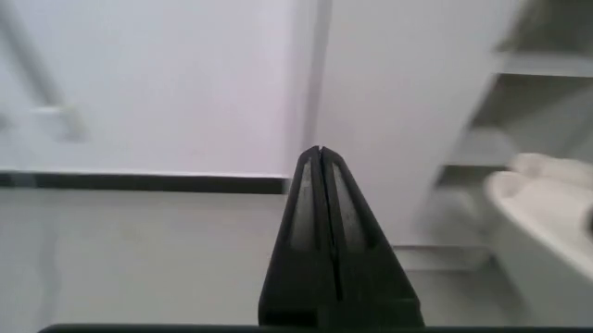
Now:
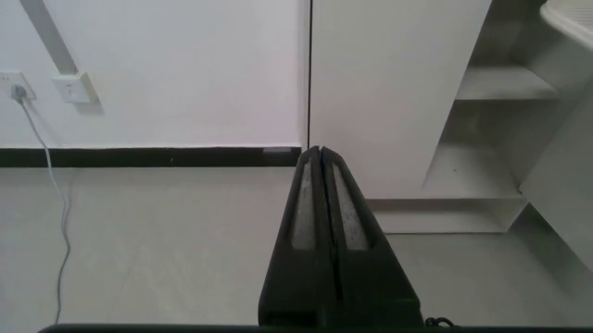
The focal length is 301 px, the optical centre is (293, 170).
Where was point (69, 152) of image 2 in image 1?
[51, 174]
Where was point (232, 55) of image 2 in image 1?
[222, 100]
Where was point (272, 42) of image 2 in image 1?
[263, 90]
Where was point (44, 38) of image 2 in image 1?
[27, 75]
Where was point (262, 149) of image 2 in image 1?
[247, 178]
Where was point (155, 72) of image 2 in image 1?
[143, 109]
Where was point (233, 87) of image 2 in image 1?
[222, 126]
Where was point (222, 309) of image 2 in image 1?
out of view
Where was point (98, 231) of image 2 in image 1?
[86, 260]
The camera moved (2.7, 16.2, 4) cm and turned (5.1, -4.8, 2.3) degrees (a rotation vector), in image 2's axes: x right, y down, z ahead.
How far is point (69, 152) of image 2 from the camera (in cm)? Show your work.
Match in image 1: (51, 174)
Lens distortion: small
Corrected for the turn = (51, 174) rotated by (-5.1, 4.8, -2.3) degrees = (89, 209)
Parallax in y = 209 - 152 = 57 px
Pixels from centre = 209 - 170 = 39 px
Depth = (focal length · move down - pixels from centre · move ahead) / parallax = (301 · 16.2 - 39 · 4) / 57 = (4876.2 - 156) / 57 = 4720.2 / 57 = 82.8 cm
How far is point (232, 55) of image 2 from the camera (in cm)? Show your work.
Match in image 1: (222, 100)
Lens distortion: small
Corrected for the turn = (222, 100) rotated by (-5.1, 4.8, -2.3) degrees = (247, 131)
Parallax in y = 131 - 55 = 76 px
Pixels from centre = 131 - 170 = -39 px
Depth = (focal length · move down - pixels from centre · move ahead) / parallax = (301 · 16.2 - (-39) · 4) / 76 = (4876.2 - (-156)) / 76 = 5032.2 / 76 = 66.2 cm
